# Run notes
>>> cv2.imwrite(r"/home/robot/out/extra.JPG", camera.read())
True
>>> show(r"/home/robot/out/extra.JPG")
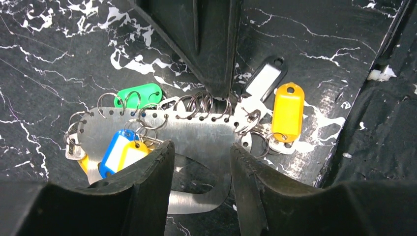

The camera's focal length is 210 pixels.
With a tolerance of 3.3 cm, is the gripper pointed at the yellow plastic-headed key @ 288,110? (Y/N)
N

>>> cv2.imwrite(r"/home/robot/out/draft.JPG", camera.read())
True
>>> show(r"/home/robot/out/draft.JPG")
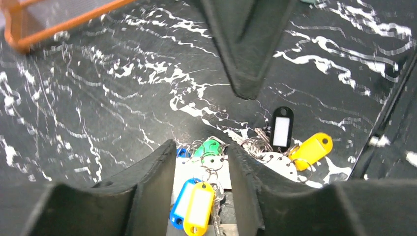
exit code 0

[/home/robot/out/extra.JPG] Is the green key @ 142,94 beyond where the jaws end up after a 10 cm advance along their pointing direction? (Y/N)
N

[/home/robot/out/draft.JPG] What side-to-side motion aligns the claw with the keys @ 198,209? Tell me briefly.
0.3 cm left or so.

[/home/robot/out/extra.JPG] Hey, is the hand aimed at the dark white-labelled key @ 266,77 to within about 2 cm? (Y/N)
N

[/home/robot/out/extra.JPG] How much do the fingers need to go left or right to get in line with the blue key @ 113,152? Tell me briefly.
7.2 cm left, more or less.

